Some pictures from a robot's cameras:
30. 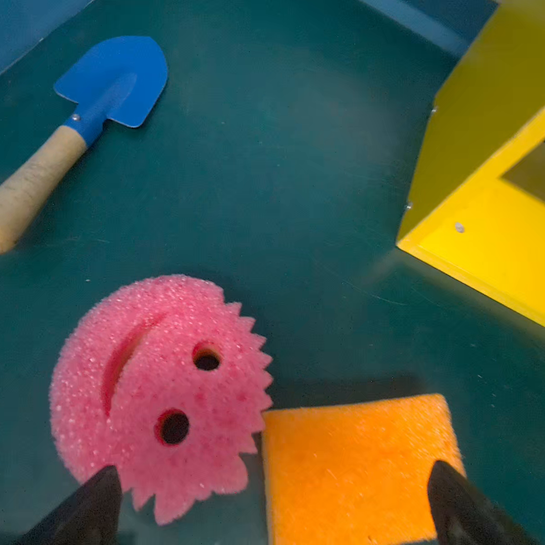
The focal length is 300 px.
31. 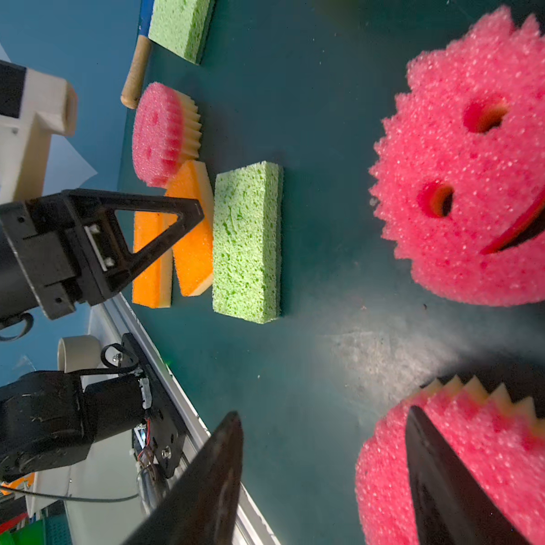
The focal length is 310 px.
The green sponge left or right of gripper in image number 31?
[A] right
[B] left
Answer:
B
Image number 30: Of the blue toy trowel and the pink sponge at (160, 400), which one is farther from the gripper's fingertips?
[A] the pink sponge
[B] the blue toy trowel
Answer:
B
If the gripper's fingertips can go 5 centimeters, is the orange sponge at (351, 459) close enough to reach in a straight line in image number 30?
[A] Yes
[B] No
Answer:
B
